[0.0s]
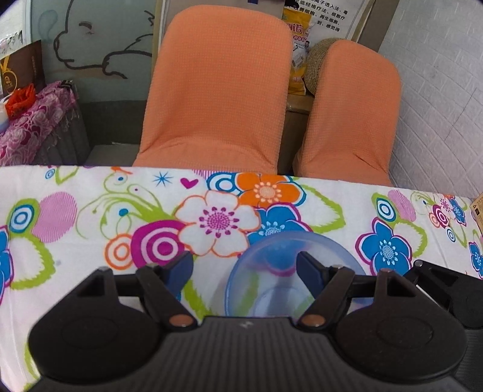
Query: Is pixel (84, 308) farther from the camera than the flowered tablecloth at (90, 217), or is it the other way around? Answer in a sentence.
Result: Between pixel (84, 308) and the flowered tablecloth at (90, 217), the object deeper in the scene is the flowered tablecloth at (90, 217).
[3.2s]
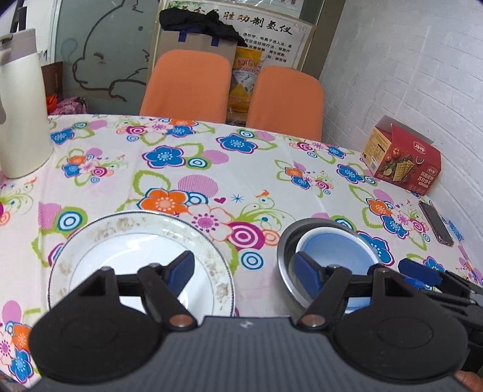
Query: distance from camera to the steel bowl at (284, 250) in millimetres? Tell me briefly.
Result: The camera depth at the steel bowl at (284, 250) is 224mm.
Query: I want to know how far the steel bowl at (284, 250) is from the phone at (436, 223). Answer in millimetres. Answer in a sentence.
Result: The distance separating the steel bowl at (284, 250) and the phone at (436, 223) is roughly 496mm.
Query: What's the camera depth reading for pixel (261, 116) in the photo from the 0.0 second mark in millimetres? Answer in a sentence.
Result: From where the picture was taken, pixel (261, 116) in the photo from the 0.0 second mark is about 559mm away.
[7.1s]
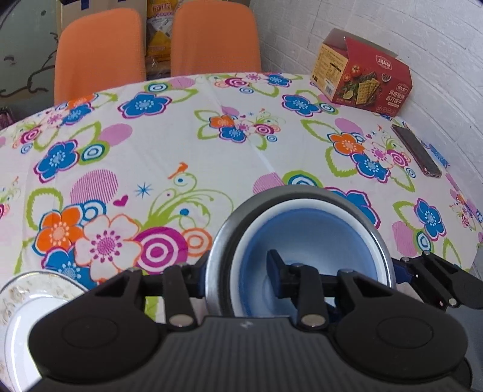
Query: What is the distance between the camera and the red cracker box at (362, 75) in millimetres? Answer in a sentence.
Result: The red cracker box at (362, 75) appears at a camera distance of 376mm.
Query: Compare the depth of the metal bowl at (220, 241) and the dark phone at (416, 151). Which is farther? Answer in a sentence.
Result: Ranking the metal bowl at (220, 241) and the dark phone at (416, 151) by depth, the farther comes out as the dark phone.
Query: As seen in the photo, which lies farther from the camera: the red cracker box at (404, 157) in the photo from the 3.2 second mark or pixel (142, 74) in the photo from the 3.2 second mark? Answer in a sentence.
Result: Looking at the red cracker box at (404, 157) in the photo from the 3.2 second mark and pixel (142, 74) in the photo from the 3.2 second mark, the one further back is pixel (142, 74) in the photo from the 3.2 second mark.
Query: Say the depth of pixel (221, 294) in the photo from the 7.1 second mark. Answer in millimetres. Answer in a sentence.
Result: The distance from the camera to pixel (221, 294) in the photo from the 7.1 second mark comes out to 106mm.
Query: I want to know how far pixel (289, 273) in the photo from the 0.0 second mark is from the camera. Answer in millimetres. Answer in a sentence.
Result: The camera is separated from pixel (289, 273) in the photo from the 0.0 second mark by 156mm.
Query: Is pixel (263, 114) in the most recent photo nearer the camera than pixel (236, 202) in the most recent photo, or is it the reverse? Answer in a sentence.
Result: Between pixel (236, 202) in the most recent photo and pixel (263, 114) in the most recent photo, the nearer to the camera turns out to be pixel (236, 202) in the most recent photo.
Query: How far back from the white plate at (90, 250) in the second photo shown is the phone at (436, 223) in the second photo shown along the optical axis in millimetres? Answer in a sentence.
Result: How much farther the phone at (436, 223) in the second photo shown is than the white plate at (90, 250) in the second photo shown from the camera: 248mm.
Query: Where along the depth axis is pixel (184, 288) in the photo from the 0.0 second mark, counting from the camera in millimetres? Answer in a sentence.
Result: Pixel (184, 288) in the photo from the 0.0 second mark appears at a camera distance of 147mm.
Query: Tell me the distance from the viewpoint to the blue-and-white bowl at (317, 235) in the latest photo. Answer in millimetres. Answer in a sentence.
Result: Seen from the camera, the blue-and-white bowl at (317, 235) in the latest photo lies at a depth of 154mm.
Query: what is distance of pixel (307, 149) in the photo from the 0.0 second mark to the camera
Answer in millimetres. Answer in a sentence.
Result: The camera sees pixel (307, 149) in the photo from the 0.0 second mark at a depth of 657mm.
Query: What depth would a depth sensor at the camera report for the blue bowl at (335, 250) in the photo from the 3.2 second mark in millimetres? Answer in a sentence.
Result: The z-distance from the camera to the blue bowl at (335, 250) in the photo from the 3.2 second mark is 261mm.
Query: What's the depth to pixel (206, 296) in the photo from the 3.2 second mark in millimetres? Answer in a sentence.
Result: The z-distance from the camera to pixel (206, 296) in the photo from the 3.2 second mark is 194mm.
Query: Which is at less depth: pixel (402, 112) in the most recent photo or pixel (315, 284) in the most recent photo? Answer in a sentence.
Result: Of pixel (315, 284) in the most recent photo and pixel (402, 112) in the most recent photo, the one nearer the lens is pixel (315, 284) in the most recent photo.
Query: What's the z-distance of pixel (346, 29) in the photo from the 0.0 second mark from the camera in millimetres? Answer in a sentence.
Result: Pixel (346, 29) in the photo from the 0.0 second mark lies at roughly 779mm from the camera.
